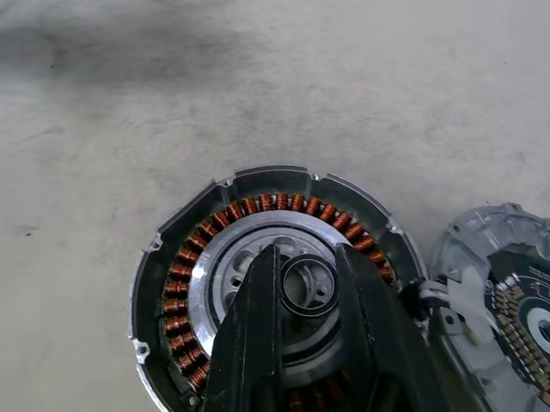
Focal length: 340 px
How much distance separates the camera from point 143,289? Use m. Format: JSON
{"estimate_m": 0.105}
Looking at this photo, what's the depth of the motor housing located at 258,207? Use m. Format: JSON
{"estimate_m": 0.127}
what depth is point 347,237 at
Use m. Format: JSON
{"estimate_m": 0.116}
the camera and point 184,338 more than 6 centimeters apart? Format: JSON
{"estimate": true}
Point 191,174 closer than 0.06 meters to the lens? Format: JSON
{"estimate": false}
